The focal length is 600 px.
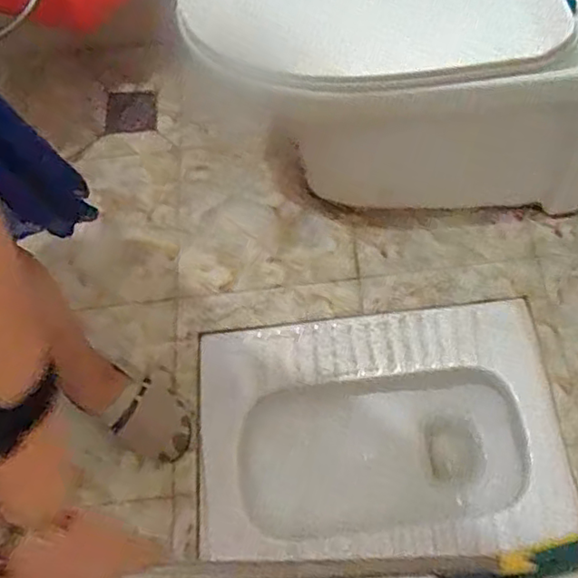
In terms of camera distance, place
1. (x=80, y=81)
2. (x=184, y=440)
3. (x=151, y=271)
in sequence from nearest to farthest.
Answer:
(x=184, y=440), (x=151, y=271), (x=80, y=81)

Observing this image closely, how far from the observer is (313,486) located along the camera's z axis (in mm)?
888

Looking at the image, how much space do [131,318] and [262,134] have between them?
15.36 inches

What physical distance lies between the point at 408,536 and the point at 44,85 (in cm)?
102.5

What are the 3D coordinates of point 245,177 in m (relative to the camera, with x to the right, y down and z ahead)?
(-0.074, -0.204, 1.068)

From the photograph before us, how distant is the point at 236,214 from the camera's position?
1.048 m

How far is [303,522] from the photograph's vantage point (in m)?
0.869

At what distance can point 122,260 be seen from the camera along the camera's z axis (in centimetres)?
104.0

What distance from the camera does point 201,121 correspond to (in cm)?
111.2

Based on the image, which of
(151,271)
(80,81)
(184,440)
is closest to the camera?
(184,440)

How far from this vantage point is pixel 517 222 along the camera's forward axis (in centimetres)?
97.4

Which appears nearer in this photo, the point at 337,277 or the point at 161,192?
the point at 337,277

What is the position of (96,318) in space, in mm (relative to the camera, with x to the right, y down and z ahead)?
(-296, 41, 987)

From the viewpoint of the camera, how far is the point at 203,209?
1.064 metres

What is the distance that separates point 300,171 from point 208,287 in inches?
10.26

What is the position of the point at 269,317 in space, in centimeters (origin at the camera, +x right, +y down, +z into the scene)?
(-2.8, 4.0, 96.9)

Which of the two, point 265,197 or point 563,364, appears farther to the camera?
point 265,197

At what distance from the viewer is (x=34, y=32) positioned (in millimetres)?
1198

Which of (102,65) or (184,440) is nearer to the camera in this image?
(184,440)

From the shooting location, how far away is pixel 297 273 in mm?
988

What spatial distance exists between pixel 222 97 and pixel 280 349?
0.491m

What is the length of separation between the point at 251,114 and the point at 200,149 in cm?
11.4

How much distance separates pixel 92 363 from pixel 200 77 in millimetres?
562
